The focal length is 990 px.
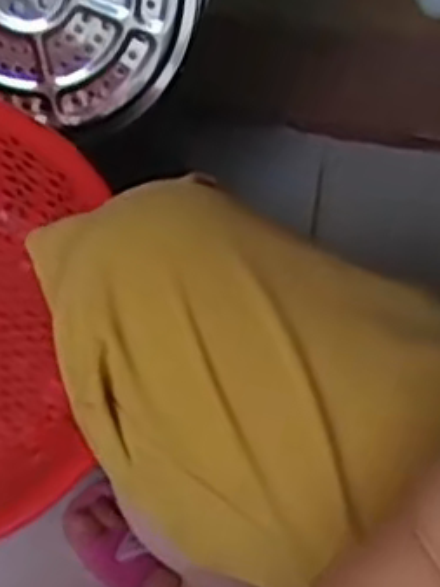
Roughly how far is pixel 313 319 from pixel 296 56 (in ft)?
2.299

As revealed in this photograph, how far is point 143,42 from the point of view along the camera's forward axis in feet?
2.520

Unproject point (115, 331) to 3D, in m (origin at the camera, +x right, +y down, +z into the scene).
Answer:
(-0.047, 0.018, 0.456)

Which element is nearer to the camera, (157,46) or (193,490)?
(193,490)

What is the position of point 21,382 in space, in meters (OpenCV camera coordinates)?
(-0.146, 0.066, 0.742)

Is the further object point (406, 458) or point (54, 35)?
point (54, 35)

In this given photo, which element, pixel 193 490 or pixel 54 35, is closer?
pixel 193 490

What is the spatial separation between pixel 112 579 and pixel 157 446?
348mm

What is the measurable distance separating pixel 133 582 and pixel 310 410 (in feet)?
1.198

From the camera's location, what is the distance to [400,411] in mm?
445

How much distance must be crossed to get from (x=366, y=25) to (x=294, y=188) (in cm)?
19.5

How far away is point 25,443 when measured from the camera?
2.387ft

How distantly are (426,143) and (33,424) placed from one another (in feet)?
1.671

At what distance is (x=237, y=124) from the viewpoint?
1.022 metres

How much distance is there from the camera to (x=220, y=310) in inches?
17.77

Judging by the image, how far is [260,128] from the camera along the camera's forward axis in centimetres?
102.3

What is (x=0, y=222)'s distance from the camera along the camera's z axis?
755 millimetres

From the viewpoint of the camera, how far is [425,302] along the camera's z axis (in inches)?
19.25

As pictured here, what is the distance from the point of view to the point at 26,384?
0.741 m

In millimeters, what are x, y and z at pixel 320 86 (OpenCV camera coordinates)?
(113, -229, 1114)

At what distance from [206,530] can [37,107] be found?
1.401ft
